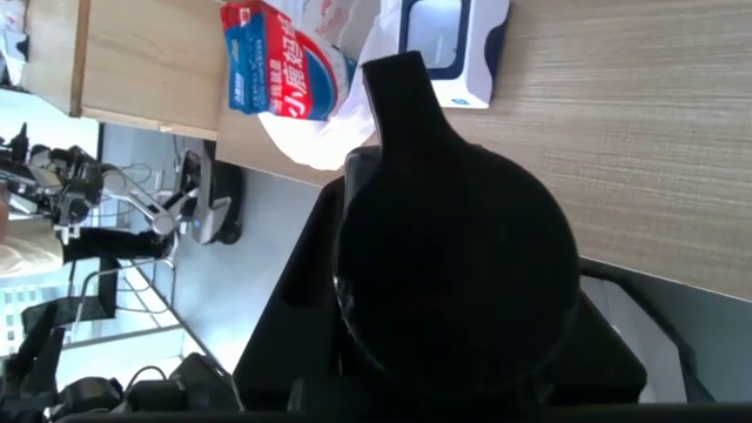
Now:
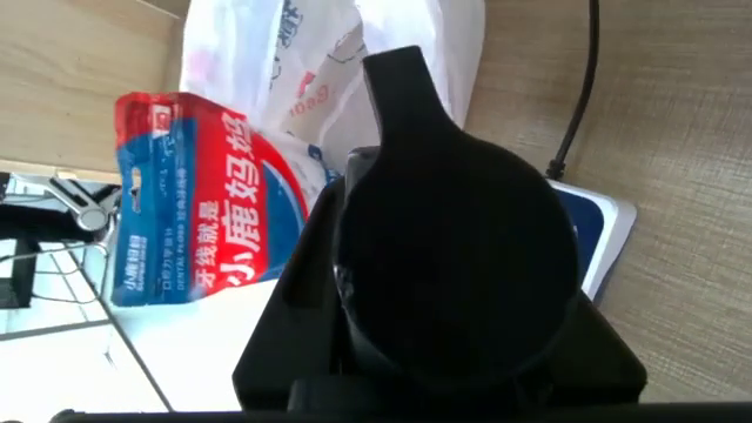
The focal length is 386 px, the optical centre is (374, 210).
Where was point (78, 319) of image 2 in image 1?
[152, 325]
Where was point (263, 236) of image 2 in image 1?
[308, 87]
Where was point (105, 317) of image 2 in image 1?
[176, 323]
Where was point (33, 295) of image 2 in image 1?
[117, 307]
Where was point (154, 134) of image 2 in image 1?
[242, 23]
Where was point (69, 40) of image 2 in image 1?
[165, 27]
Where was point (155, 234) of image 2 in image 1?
[247, 76]
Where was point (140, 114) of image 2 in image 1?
[233, 12]
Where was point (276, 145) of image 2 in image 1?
[311, 38]
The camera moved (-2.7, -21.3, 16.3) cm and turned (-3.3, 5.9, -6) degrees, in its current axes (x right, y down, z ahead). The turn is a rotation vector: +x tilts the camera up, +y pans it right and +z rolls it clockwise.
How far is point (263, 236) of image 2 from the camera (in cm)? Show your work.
Same point in image 1: (308, 87)
Lens distortion: small
With the camera's turn undone = (308, 87) rotated by (3.3, -5.9, 6) degrees = (280, 50)
Disparity in y = 50 - 236 = -186 px
Pixels from centre = 50 - 210 = -160 px
Depth = (focal length × move down - pixels from centre × move ahead) / disparity = (386 × (-21.3) - (-160) × 16.3) / (-186) = (-8221.8 - (-2608)) / (-186) = -5613.8 / (-186) = 30.2 cm
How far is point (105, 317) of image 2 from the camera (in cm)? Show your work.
Same point in image 1: (176, 323)
Lens distortion: small
With the camera's turn undone = (176, 323) rotated by (3.3, -5.9, 6) degrees = (116, 281)
Disparity in y = 281 - 317 = -36 px
Pixels from centre = 281 - 210 = 71 px
Depth = (focal length × move down - pixels from centre × move ahead) / disparity = (386 × (-21.3) - 71 × 16.3) / (-36) = (-8221.8 - 1157.3) / (-36) = -9379.1 / (-36) = 260.5 cm
